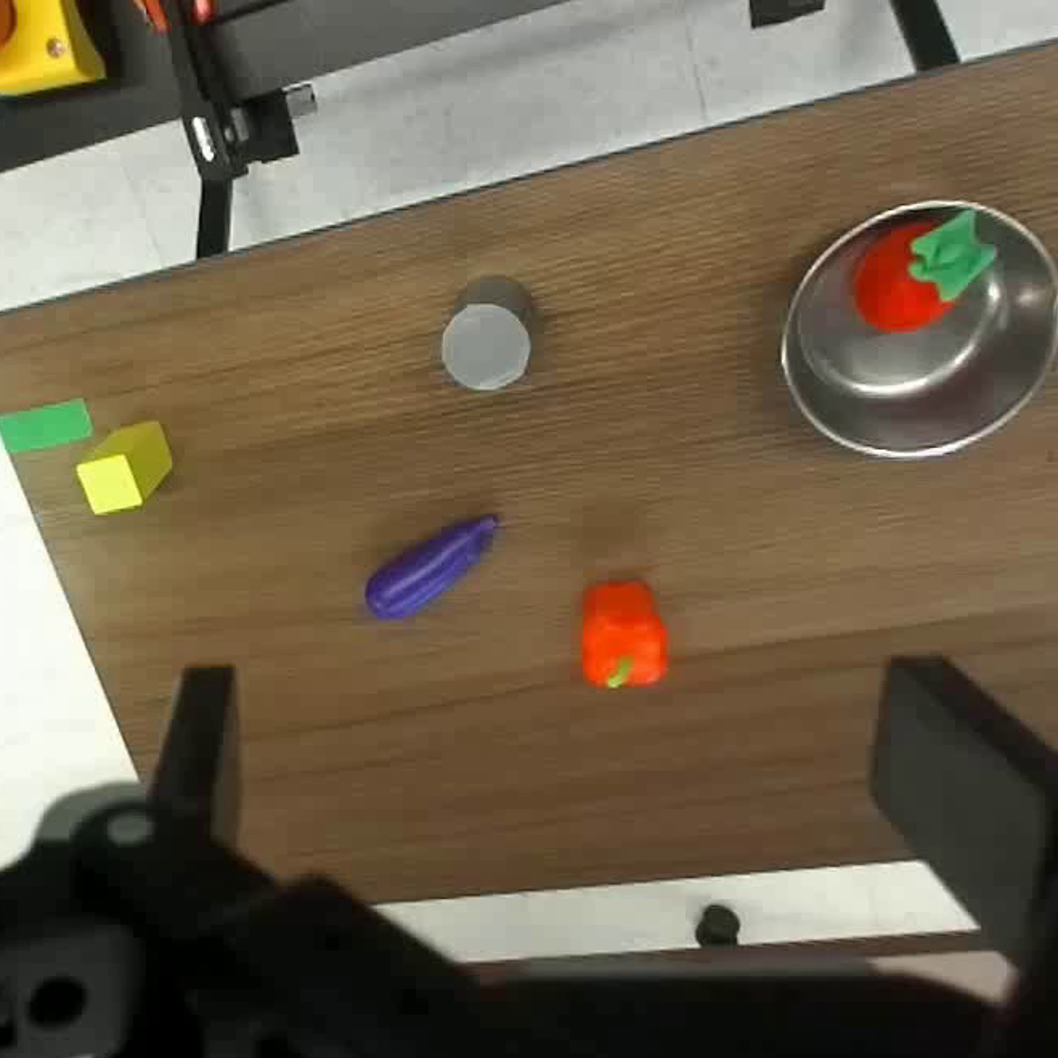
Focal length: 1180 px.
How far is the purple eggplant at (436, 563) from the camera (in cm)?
66.9
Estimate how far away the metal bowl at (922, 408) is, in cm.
58.3
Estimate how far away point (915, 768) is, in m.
0.151
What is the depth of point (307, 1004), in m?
0.084
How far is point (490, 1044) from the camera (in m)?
0.079
